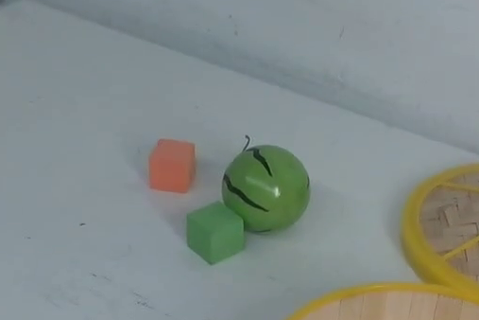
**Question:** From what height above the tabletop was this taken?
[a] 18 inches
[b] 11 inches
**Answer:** [a]

